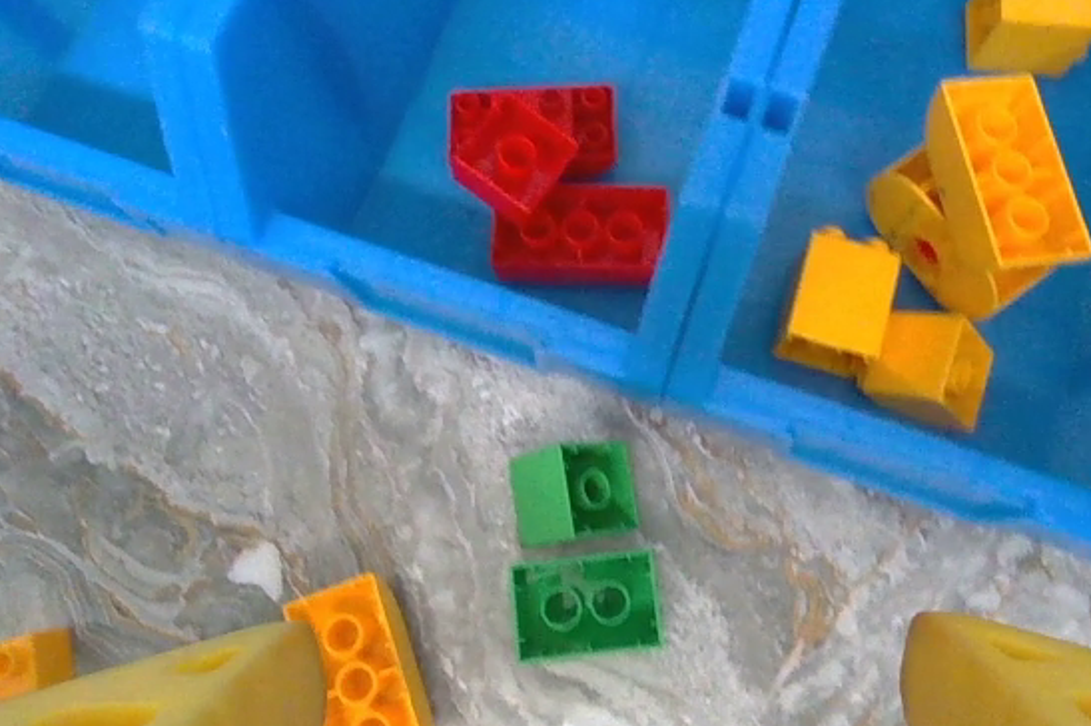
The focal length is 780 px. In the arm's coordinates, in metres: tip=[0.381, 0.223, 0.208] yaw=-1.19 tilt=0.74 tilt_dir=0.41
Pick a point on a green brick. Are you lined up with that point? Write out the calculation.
Green brick: at (577, 605)
Going straight down, the gripper lands at: (628, 622)
Error right in the image ≈ -0.017 m
Error up in the image ≈ 0.006 m
Image right, in the arm's axes = (cos(yaw), sin(yaw)) = (cos(-1.19), sin(-1.19)) = (0.372, -0.928)
Image up, in the arm's axes = (-sin(yaw), cos(yaw)) = (0.928, 0.372)
Move = error right × image right + error up × image up = -0.017 × (0.372, -0.928) + 0.006 × (0.928, 0.372) = (-0.001, 0.018) m
New position = tip + move = (0.381, 0.223) + (-0.001, 0.018) = (0.380, 0.241) m
Distance to move = √((-0.001)² + 0.018²) = 0.018 m
Lined up (within 0.02 m)? 0.018 < 0.02, so yes
